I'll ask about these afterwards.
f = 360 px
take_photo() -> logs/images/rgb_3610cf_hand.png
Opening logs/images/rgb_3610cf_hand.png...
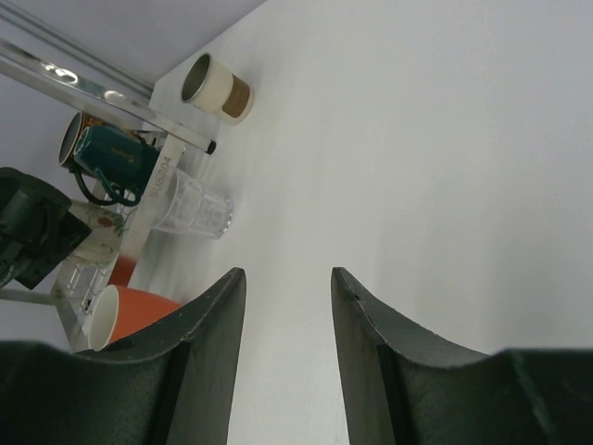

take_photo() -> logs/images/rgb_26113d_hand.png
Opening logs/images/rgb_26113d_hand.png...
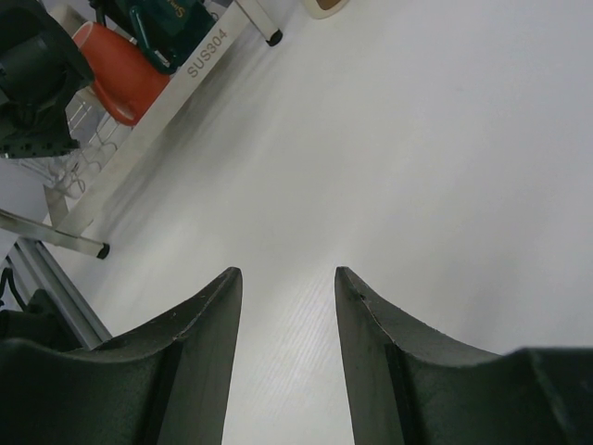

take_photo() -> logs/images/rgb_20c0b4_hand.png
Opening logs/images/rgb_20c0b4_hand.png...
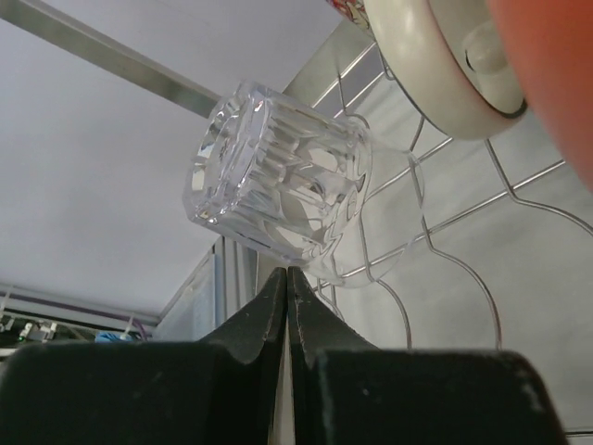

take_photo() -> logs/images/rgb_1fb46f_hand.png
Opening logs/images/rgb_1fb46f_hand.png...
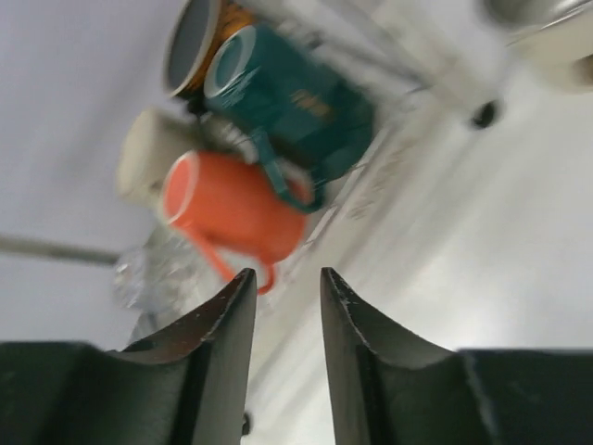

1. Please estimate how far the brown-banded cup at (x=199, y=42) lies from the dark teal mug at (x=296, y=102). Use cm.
In the real scene, the brown-banded cup at (x=199, y=42) and the dark teal mug at (x=296, y=102) are separated by 9.4cm, point to point.
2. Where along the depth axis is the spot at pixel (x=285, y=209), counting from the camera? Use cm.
The distance between the lens and the spot at pixel (x=285, y=209) is 31.1cm.
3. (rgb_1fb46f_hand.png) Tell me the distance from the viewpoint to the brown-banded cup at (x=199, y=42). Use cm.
In camera coordinates, the brown-banded cup at (x=199, y=42) has a depth of 26.9cm.
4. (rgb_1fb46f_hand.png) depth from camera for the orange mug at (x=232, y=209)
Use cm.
Seen from the camera, the orange mug at (x=232, y=209) lies at a depth of 28.1cm.
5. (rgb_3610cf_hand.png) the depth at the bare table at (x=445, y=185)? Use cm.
The distance between the lens and the bare table at (x=445, y=185) is 28.8cm.
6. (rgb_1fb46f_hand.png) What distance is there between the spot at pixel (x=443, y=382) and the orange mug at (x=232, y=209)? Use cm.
The spot at pixel (x=443, y=382) and the orange mug at (x=232, y=209) sit about 25.1cm from each other.
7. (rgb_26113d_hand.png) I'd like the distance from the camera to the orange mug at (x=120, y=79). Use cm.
The depth of the orange mug at (x=120, y=79) is 42.4cm.
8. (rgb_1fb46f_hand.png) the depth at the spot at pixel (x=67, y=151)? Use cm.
In camera coordinates, the spot at pixel (x=67, y=151) has a depth of 51.0cm.
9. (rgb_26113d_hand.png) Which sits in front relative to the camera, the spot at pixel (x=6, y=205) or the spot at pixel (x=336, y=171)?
Out of the spot at pixel (x=6, y=205) and the spot at pixel (x=336, y=171), closest to the camera is the spot at pixel (x=336, y=171).
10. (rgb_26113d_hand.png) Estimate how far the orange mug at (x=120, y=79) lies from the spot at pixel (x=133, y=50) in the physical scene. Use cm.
As the crow flies, the spot at pixel (x=133, y=50) to the orange mug at (x=120, y=79) is 4.1cm.
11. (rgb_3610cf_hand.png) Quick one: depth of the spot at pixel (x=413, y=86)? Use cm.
The camera sees the spot at pixel (x=413, y=86) at a depth of 34.0cm.
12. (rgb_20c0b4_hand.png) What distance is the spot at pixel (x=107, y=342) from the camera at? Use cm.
In camera coordinates, the spot at pixel (x=107, y=342) has a depth of 3.5cm.
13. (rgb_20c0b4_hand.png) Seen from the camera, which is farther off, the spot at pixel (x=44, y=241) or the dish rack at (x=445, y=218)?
In terms of distance to the camera, between the spot at pixel (x=44, y=241) and the dish rack at (x=445, y=218) the larger belongs to the spot at pixel (x=44, y=241).
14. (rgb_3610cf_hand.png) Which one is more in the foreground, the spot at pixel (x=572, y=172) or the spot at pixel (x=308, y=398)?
Depth-wise, of the spot at pixel (x=572, y=172) and the spot at pixel (x=308, y=398), the nearer is the spot at pixel (x=572, y=172).
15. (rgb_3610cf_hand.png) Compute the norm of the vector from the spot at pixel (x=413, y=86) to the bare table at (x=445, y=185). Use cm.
distance from the spot at pixel (x=413, y=86) to the bare table at (x=445, y=185) is roughly 11.2cm
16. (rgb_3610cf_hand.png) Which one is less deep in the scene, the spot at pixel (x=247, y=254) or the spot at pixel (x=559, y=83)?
When the spot at pixel (x=247, y=254) and the spot at pixel (x=559, y=83) are compared by distance to the camera, the closer is the spot at pixel (x=559, y=83).
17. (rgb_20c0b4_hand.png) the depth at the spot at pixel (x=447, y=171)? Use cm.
The spot at pixel (x=447, y=171) has a depth from the camera of 22.0cm.
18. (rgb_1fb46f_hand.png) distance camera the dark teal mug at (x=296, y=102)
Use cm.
Looking through the camera, the dark teal mug at (x=296, y=102) is about 24.4cm away.
